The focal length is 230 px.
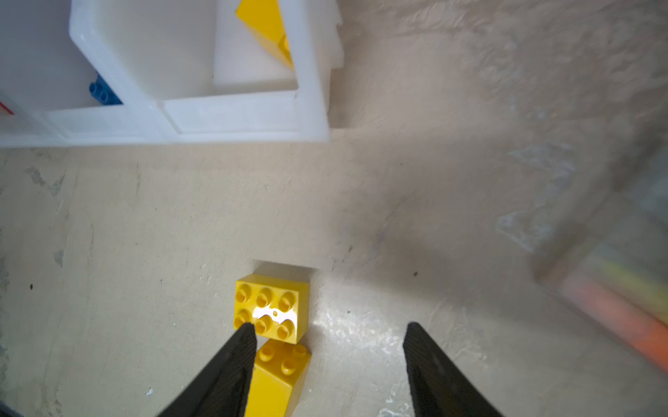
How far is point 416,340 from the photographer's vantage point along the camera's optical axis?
8.3cm

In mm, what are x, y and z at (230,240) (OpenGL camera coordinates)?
(-80, -27, -188)

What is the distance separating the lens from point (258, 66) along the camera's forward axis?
17.8 centimetres

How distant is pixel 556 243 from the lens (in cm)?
12.7

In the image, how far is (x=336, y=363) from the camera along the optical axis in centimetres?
16.2

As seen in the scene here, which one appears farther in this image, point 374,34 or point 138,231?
point 138,231

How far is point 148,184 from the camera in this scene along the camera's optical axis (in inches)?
8.45

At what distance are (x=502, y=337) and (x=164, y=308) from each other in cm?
25.6

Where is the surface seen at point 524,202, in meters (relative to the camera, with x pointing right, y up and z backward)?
(0.109, 0.001, -0.132)

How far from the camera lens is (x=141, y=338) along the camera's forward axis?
0.21 metres

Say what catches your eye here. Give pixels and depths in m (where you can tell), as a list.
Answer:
- six-stud yellow lego [270,306]: 0.156 m
- marker pack [614,289]

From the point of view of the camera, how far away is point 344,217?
161mm

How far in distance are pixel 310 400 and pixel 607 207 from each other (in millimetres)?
208

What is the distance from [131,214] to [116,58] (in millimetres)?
143

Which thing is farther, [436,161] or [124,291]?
[124,291]

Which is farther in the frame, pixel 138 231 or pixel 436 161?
pixel 138 231

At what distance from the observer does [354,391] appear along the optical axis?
15.8cm

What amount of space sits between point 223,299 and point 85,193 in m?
0.19
